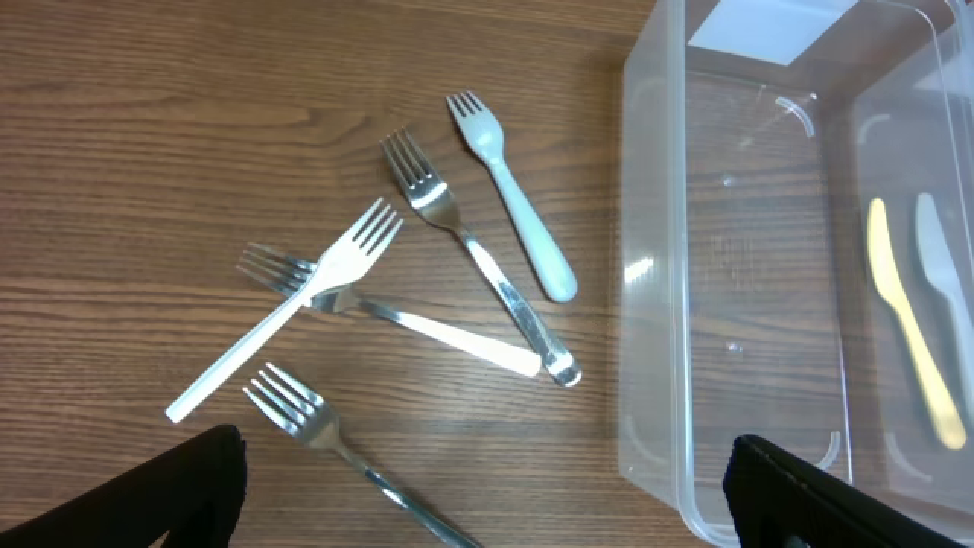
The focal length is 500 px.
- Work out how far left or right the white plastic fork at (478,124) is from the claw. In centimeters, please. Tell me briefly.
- That's 0.7 cm left.
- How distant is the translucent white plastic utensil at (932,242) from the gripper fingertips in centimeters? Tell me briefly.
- That's about 35.0 cm.
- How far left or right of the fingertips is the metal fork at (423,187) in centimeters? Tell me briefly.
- Roughly 4.1 cm left for the metal fork at (423,187).
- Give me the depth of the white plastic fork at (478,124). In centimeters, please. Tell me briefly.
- It's roughly 32.7 cm from the lens.
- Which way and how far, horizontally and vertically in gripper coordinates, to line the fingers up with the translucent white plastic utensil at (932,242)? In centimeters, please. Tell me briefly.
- Go 27.6 cm right and 4.3 cm down.
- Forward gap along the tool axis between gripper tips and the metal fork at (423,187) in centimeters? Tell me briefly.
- Roughly 23.6 cm ahead of the tips.
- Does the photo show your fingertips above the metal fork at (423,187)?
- No.
